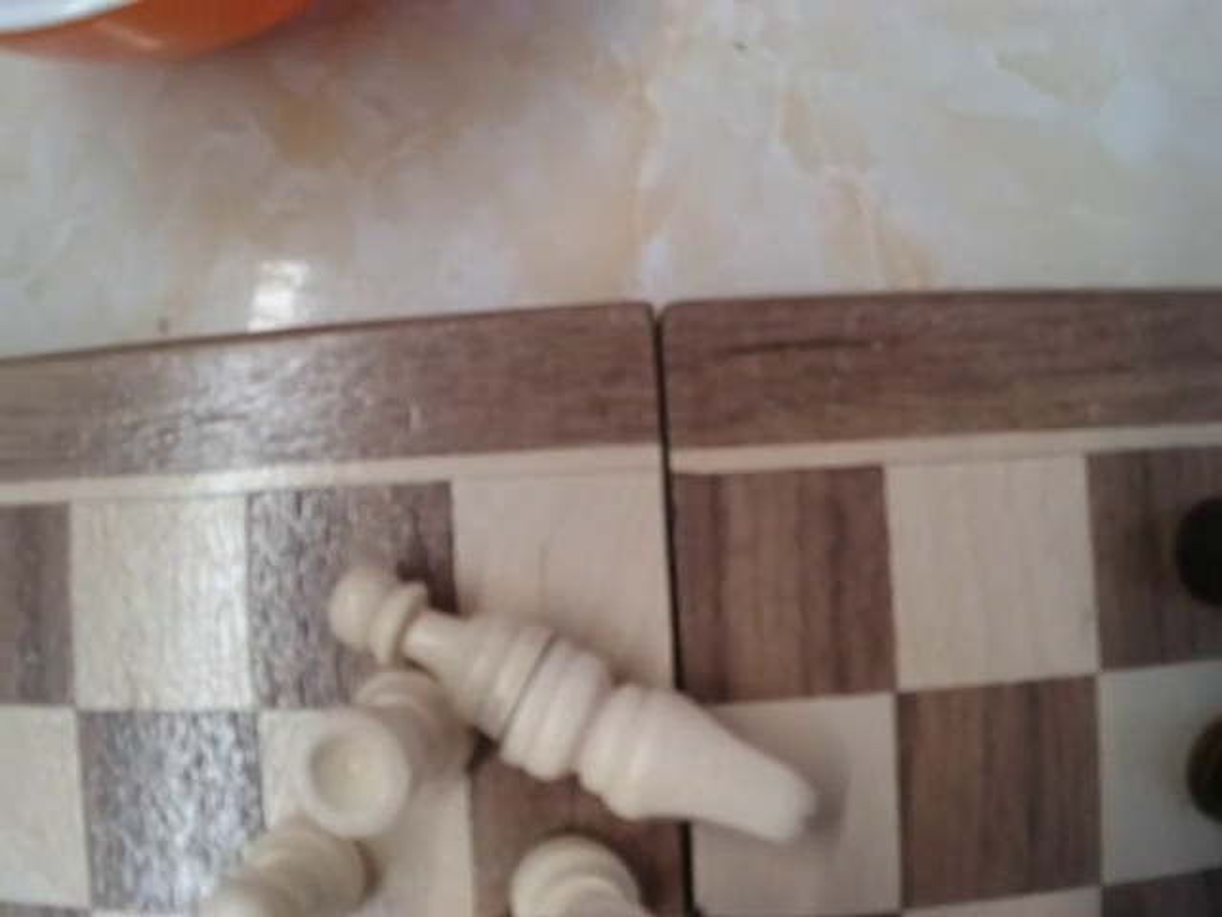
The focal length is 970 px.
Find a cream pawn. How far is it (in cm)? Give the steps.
Position in the image: (537, 692)
Endpoints: (333, 600), (802, 832)
Size in the image = √((802 - 333)² + (832 - 600)²) = 523 px
True size ≈ 6.4 cm
Depth = focal length × true size / size in the image = 970 × 6.4 / 523 = 11.9 cm
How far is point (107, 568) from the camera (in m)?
0.13
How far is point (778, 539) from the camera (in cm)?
12.8
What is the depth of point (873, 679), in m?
0.13
